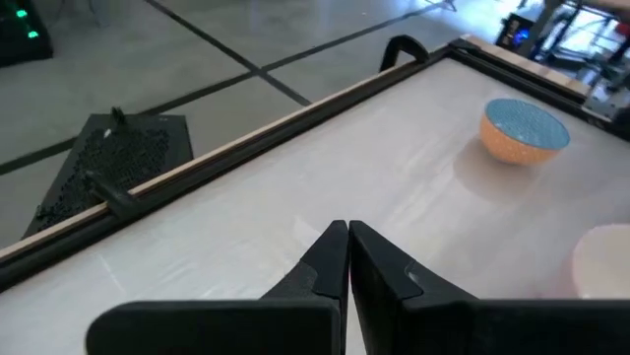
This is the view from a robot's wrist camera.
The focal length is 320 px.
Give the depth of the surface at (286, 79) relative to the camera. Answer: 225.0 cm
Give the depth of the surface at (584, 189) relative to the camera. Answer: 47.6 cm
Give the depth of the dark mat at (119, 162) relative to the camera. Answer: 75.8 cm
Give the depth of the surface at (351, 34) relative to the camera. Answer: 295.9 cm
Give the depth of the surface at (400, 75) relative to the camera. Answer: 63.0 cm
